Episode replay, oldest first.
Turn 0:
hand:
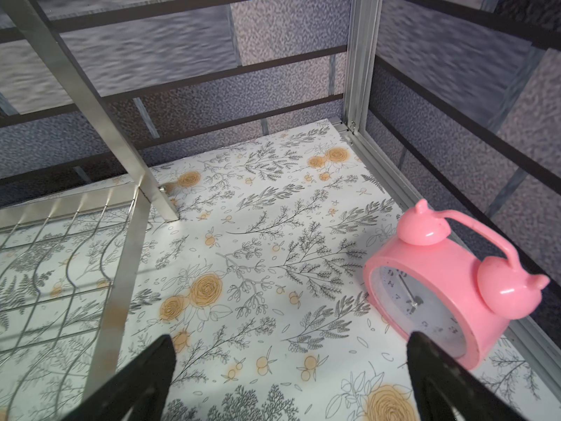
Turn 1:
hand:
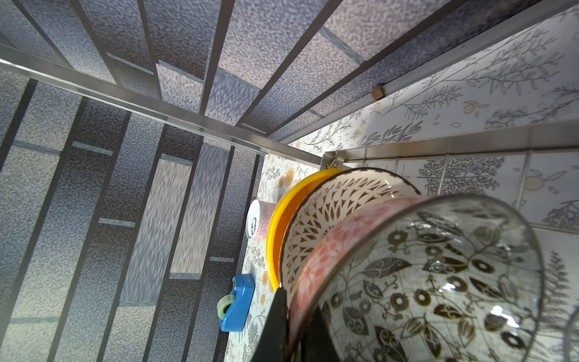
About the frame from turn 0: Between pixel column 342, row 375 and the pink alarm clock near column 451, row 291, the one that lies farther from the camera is pixel column 342, row 375.
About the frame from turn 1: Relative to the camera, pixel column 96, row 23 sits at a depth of thirty-one centimetres.
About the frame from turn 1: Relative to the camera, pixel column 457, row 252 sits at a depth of ten centimetres.
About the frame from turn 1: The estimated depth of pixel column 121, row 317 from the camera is forty-nine centimetres.
